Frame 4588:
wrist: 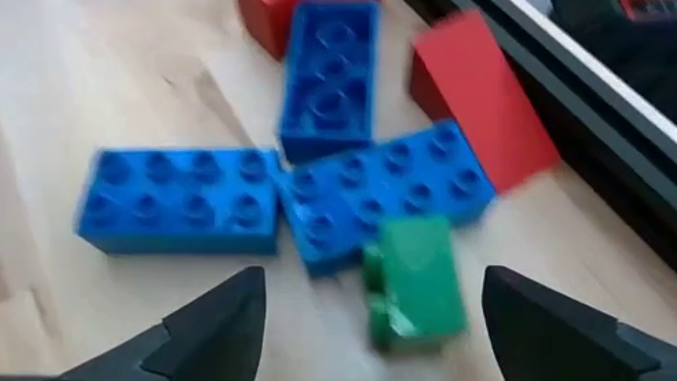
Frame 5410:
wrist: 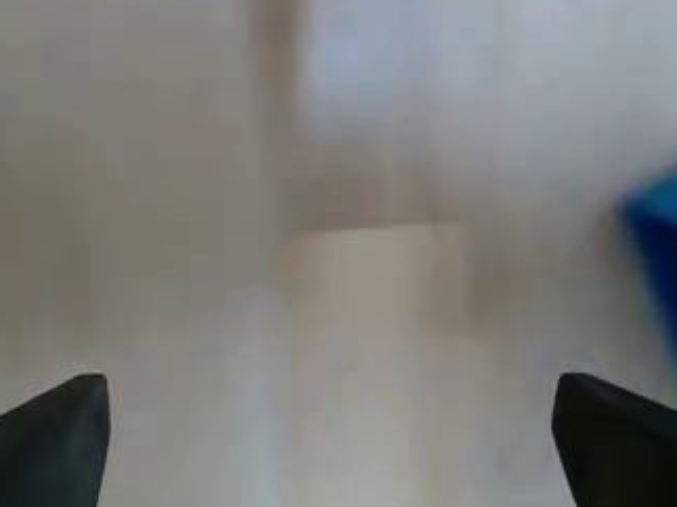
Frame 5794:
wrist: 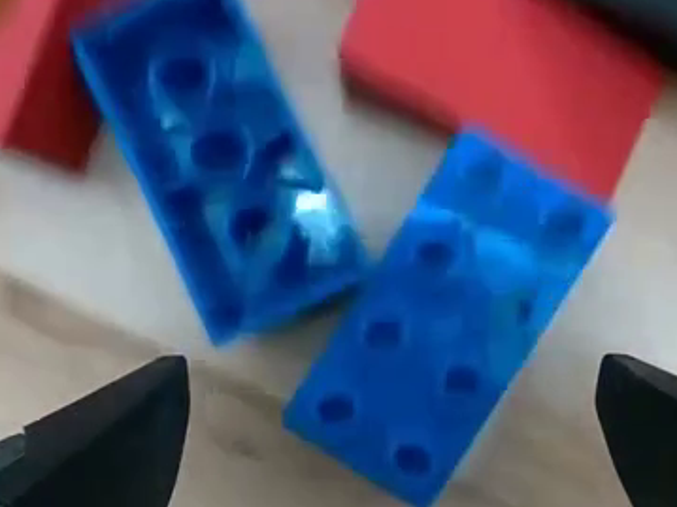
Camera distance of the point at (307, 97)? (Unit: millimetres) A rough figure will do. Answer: about 132 millimetres
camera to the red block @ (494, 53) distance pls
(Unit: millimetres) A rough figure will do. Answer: about 115 millimetres
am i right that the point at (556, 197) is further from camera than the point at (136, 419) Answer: yes
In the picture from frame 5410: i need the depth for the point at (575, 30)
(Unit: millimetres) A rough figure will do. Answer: about 117 millimetres
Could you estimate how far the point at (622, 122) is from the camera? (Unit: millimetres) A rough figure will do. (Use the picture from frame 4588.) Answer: about 155 millimetres
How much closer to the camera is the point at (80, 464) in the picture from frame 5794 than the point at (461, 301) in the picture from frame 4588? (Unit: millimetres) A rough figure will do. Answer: 47 millimetres
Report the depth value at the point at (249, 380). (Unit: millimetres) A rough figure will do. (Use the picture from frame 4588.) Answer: about 90 millimetres
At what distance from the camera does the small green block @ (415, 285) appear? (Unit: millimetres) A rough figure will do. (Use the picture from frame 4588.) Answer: about 117 millimetres
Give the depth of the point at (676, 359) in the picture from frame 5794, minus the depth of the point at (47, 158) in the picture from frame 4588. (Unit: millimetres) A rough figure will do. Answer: -51 millimetres
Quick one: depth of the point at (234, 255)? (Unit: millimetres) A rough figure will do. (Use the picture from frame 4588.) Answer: about 153 millimetres
